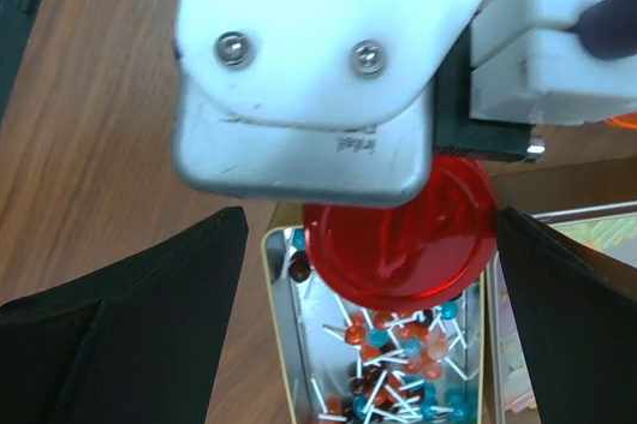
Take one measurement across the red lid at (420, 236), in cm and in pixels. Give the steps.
Real size ≈ 5.9 cm
Opposite edges: (319, 274), (495, 209)
Apparent size = √((495 - 319)² + (274 - 209)²) = 188 px
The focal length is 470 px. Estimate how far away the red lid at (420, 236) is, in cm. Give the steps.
Distance from the camera = focal length × real size / apparent size = 470 × 5.9 / 188 = 14.8 cm
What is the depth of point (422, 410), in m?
0.328
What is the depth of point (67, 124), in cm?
27.1
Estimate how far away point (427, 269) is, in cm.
15.1
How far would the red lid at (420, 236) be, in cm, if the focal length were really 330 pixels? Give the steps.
Distance from the camera = focal length × real size / apparent size = 330 × 5.9 / 188 = 10.4 cm
